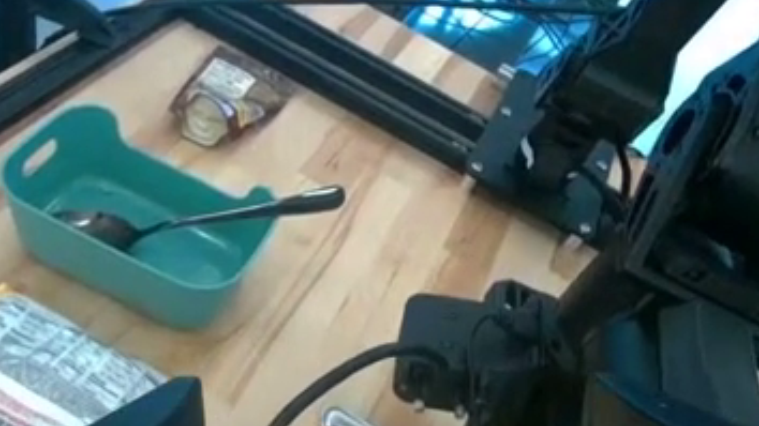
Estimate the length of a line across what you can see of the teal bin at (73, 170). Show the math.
Physical size ~ 16.1 cm
Opposite edges: (11, 156), (244, 270)
Size in the image = sqrt((244 - 11)**2 + (270 - 156)**2) = 259 px
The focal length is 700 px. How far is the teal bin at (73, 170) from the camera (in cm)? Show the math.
Distance = focal length * physical size / size in the image = 700 * 16.1 / 259 = 43.5 cm
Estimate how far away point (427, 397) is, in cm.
33.0
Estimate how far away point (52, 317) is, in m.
0.38
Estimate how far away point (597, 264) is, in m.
0.29
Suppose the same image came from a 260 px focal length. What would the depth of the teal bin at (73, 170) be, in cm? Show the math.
Distance = focal length * physical size / size in the image = 260 * 16.1 / 259 = 16.2 cm
